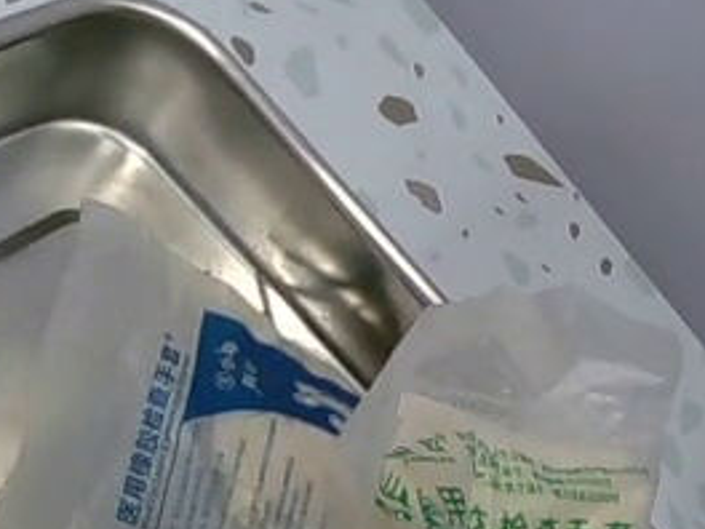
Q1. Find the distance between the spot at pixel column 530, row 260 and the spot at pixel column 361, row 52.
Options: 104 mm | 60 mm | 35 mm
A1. 104 mm

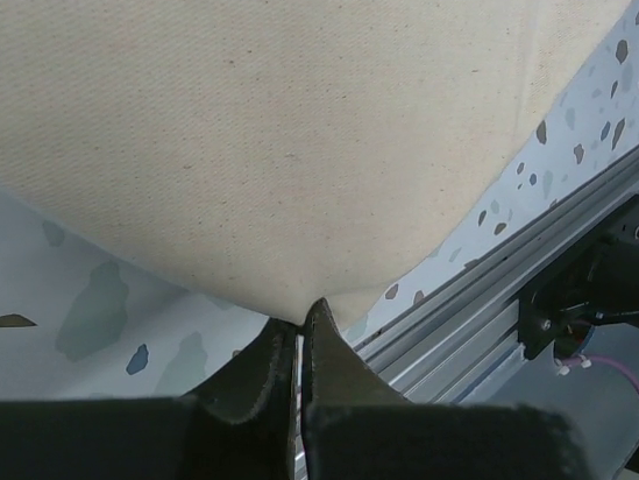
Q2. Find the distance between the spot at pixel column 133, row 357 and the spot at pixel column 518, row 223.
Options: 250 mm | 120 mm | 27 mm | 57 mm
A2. 250 mm

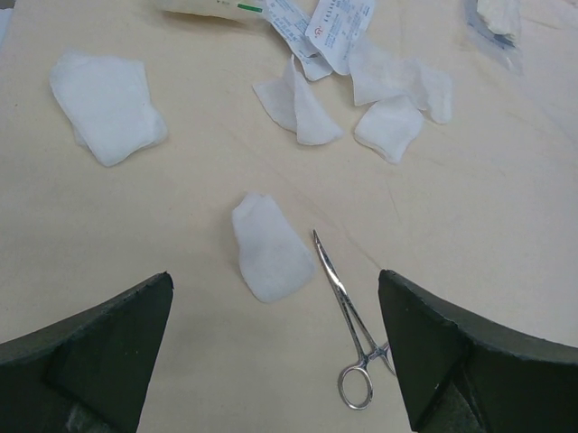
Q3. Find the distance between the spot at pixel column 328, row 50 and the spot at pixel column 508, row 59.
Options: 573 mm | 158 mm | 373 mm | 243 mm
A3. 243 mm

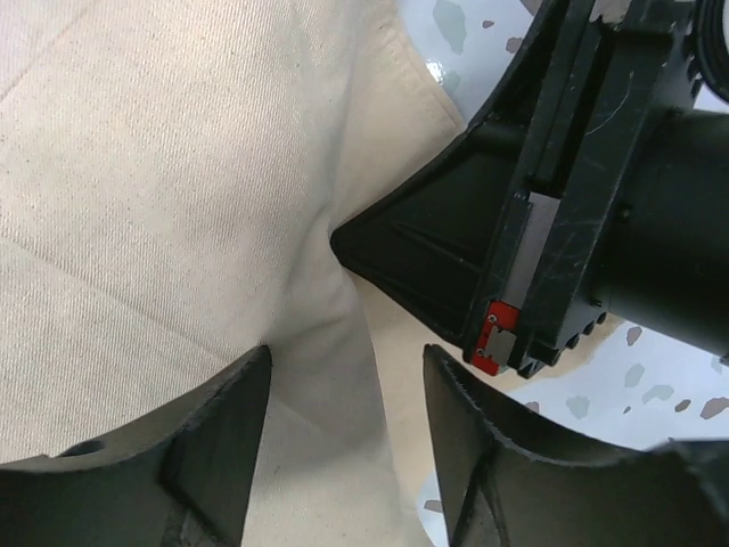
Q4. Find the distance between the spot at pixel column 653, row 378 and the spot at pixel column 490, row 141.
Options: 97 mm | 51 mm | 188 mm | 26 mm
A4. 188 mm

